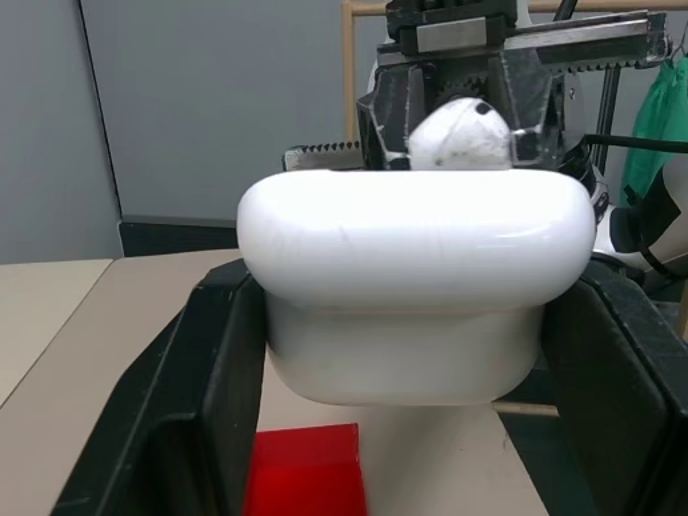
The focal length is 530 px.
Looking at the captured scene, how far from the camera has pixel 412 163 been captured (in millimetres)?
92

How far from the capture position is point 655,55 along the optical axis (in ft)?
0.432

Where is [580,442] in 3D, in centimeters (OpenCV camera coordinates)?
(3.4, 2.6, 7.5)

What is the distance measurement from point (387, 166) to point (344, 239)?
0.032 m

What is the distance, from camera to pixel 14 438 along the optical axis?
1.304ft

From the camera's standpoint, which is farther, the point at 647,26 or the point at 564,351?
the point at 647,26

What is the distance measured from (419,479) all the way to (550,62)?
0.273m

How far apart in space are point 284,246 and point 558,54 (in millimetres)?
107

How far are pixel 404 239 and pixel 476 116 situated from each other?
30mm

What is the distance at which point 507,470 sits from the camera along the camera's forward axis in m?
0.334

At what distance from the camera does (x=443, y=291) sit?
2.90 inches

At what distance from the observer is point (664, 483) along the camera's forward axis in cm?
6.3

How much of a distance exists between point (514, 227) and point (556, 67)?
9.1 centimetres

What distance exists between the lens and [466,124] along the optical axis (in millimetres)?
87

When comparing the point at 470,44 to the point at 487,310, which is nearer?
the point at 487,310

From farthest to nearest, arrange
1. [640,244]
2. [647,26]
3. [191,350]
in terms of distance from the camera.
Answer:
[640,244] → [647,26] → [191,350]

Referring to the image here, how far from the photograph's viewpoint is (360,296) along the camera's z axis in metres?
0.075

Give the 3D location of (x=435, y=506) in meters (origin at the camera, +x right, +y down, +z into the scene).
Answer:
(0.054, 0.148, 0.314)

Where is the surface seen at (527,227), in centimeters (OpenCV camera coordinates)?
(2.4, -0.4, 6.9)

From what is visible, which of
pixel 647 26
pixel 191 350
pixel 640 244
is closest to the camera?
pixel 191 350

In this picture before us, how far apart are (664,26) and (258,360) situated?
0.431 feet

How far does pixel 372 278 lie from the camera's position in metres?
0.073

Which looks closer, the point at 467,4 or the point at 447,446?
the point at 467,4
